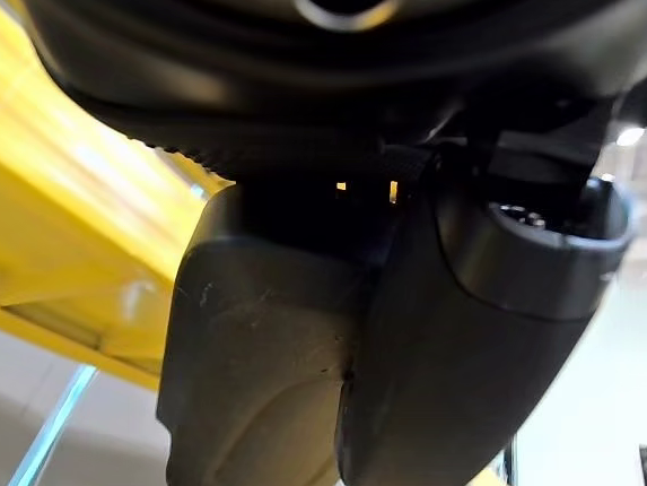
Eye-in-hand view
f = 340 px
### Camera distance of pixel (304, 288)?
Depth: 2.9 in.

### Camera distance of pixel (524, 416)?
Depth: 2.7 in.

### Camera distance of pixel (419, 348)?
Depth: 2.7 in.

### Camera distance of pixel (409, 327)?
Depth: 2.7 in.

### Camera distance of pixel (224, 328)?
Depth: 3.1 in.

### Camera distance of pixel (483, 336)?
Depth: 2.5 in.

